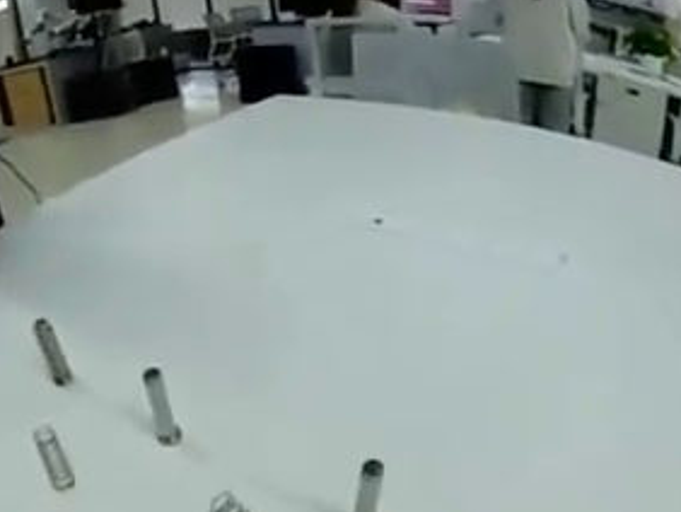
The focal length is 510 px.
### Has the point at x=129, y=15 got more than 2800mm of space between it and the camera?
yes

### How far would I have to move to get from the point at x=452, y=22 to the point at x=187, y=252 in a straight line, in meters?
3.212

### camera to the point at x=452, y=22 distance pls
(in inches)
124.5

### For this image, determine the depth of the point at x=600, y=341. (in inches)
16.1

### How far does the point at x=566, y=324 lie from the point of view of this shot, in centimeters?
43.1

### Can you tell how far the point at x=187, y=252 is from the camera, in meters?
0.534

